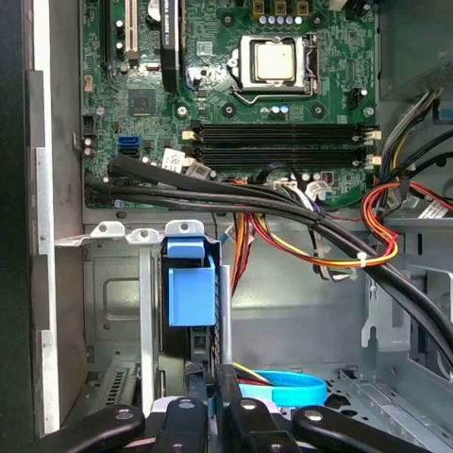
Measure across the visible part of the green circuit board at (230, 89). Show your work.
Real span ≈ 24.3 cm
Endpoints: (84, 89), (374, 89)
Span in pixels = 374 − 84 = 290 px
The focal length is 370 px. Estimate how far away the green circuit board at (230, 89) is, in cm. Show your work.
Depth = focal length × real span / span in pixels = 370 × 24.3 / 290 = 31.0 cm
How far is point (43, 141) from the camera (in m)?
0.155
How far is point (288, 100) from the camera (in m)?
0.311
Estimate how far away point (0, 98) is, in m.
0.147
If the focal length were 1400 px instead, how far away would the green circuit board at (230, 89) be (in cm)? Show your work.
Depth = focal length × real span / span in pixels = 1400 × 24.3 / 290 = 117.3 cm
